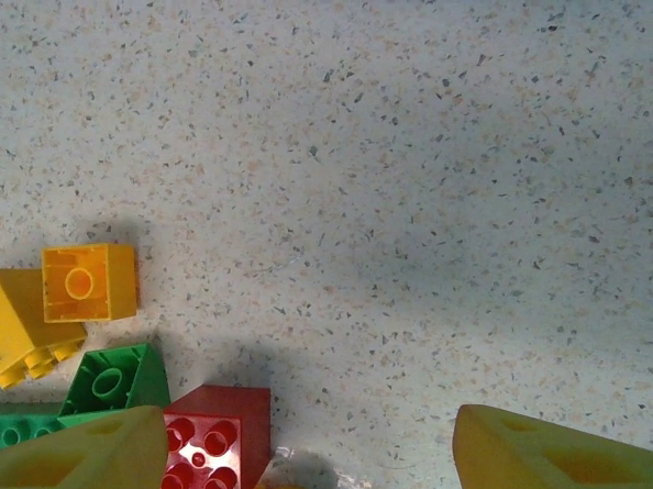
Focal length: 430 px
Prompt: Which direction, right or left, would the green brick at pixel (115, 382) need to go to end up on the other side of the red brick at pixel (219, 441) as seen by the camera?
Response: Right.

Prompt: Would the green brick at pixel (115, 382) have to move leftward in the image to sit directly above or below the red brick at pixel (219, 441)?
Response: No.

